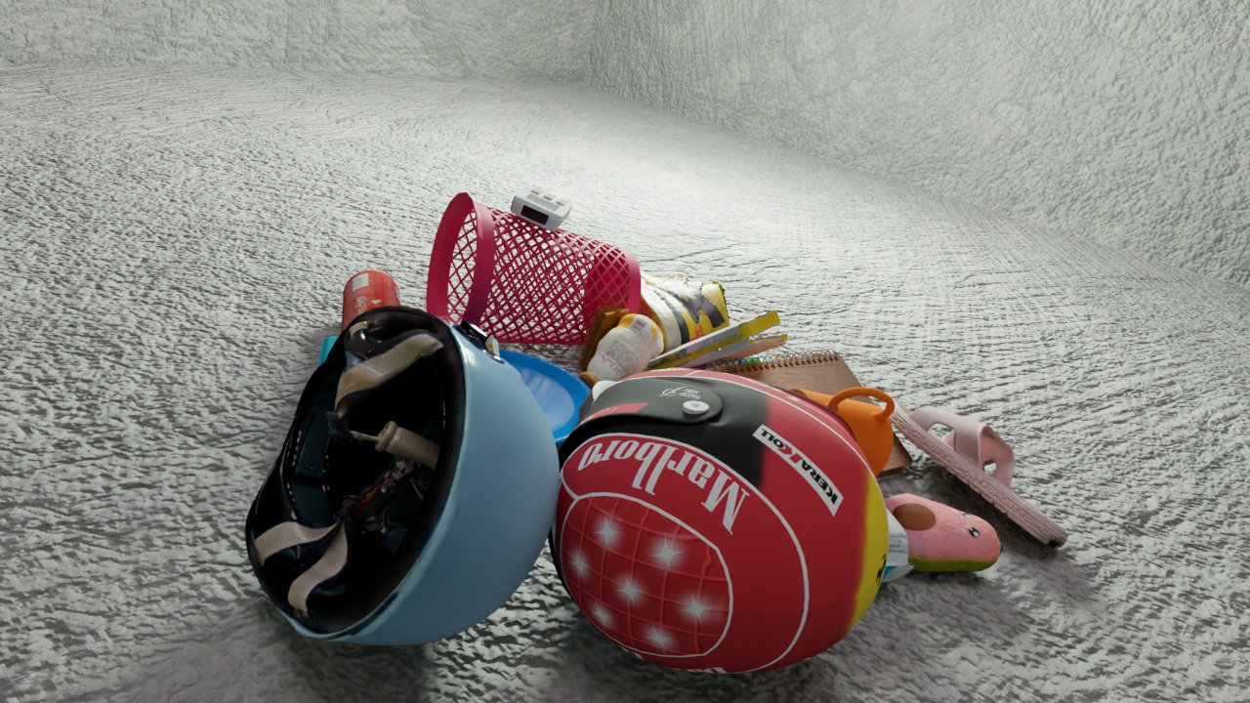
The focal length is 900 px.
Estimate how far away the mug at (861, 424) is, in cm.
87.7
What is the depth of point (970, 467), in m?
0.924
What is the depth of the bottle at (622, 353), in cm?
103.5
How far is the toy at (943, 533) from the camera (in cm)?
83.3
